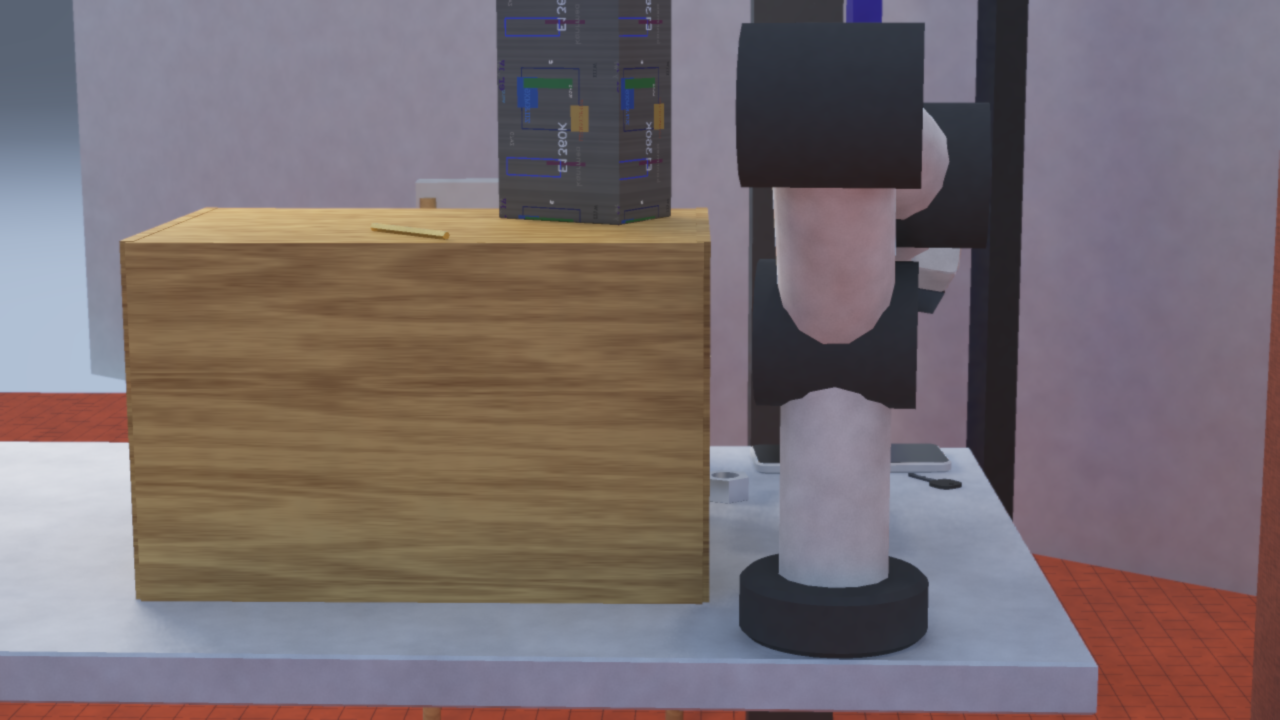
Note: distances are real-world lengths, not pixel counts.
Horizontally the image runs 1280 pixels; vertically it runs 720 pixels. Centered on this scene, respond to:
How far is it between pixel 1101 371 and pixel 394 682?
3.147 metres

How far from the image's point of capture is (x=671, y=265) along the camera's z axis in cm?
116.4

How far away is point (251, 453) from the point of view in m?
1.189

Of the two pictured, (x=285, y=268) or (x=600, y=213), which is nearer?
(x=285, y=268)

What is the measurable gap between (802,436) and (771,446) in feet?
1.643

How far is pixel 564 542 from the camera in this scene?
1.193 m

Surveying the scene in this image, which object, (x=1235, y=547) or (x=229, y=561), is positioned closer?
(x=229, y=561)

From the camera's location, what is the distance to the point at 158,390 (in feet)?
3.884

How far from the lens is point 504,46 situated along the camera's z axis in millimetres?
1287

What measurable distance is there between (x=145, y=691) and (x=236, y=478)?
0.474ft

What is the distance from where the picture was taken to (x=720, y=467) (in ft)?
5.131

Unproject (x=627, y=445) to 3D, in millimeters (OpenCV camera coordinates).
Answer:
(-7, 51, 1183)

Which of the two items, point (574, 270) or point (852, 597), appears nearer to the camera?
point (852, 597)

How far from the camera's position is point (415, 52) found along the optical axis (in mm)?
5230

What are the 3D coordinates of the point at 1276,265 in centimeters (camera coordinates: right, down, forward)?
(51.2, -7.6, 160.3)

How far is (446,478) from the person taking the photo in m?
1.189

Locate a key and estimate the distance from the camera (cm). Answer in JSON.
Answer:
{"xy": [938, 482], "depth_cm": 149.9}

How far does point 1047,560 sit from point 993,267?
1.164 metres
